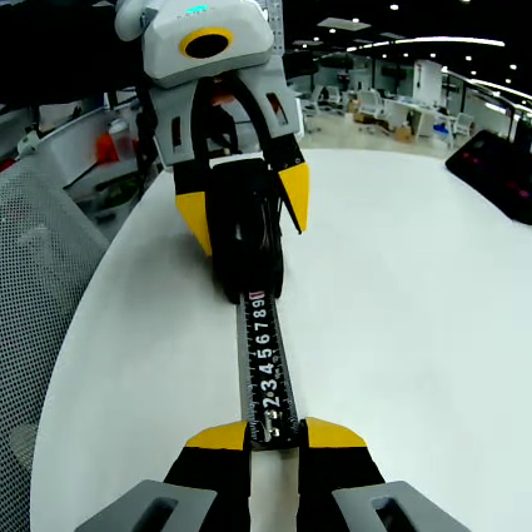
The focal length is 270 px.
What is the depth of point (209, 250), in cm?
18.7
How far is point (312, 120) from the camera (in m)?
3.64
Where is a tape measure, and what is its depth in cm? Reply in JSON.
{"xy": [271, 416], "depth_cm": 11.8}
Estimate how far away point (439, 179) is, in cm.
37.1
